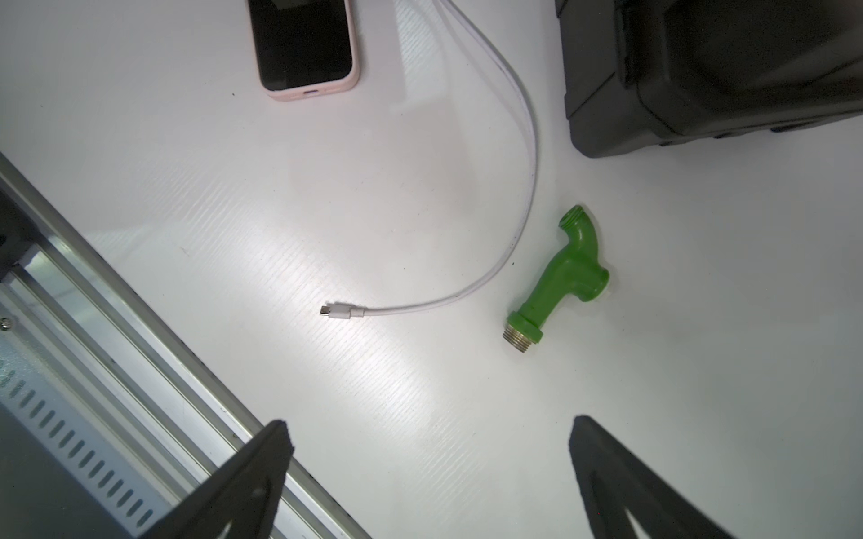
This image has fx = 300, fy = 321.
Along the tool axis, the green tap at (559, 276) sits beyond the tool tip by 13 cm.
Compared with the fingertips, the green tap at (559, 276) sits off to the side by 9 cm right.
